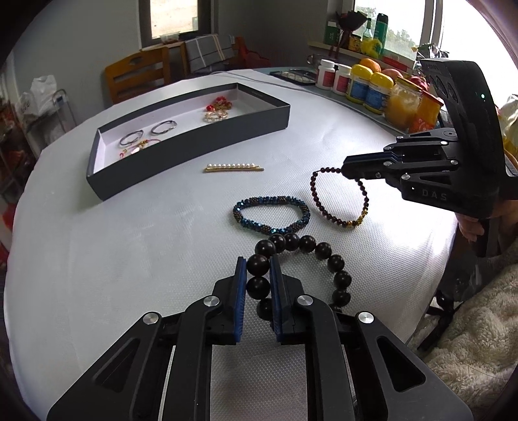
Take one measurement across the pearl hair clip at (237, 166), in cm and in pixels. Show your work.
Physical size ≈ 6.7 cm
Opposite edges: (204, 168), (260, 166)
Apparent size = √((260 − 204)² + (168 − 166)²) = 56 px
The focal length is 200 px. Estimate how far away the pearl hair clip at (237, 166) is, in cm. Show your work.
Distance from the camera = focal length × physical size ÷ apparent size = 200 × 6.7 ÷ 56 = 23.9 cm
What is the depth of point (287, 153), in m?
0.257
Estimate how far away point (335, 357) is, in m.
0.045
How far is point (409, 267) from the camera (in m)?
0.152
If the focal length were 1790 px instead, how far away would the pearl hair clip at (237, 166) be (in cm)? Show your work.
Distance from the camera = focal length × physical size ÷ apparent size = 1790 × 6.7 ÷ 56 = 214.2 cm
